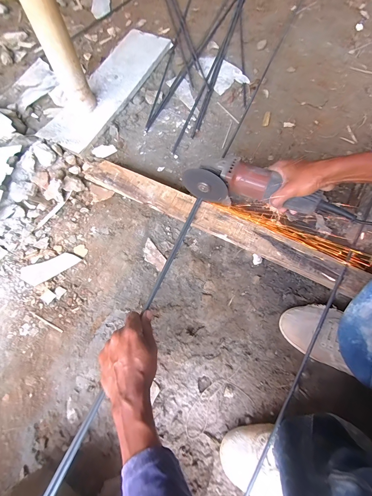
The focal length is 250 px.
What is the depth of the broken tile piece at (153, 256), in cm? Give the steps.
Endpoints: (144, 244), (163, 267)
True size ≈ 6.9 cm
Size in the image = sqrt((163 - 144)^2 + (267 - 244)^2) = 30 px
Depth = focal length * true size / size in the image = 250 * 6.9 / 30 = 57.5 cm
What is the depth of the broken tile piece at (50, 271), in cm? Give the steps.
Endpoints: (21, 279), (81, 258)
True size ≈ 14.3 cm
Size in the image = sqrt((81 - 21)^2 + (279 - 258)^2) = 64 px
Depth = focal length * true size / size in the image = 250 * 14.3 / 64 = 55.9 cm
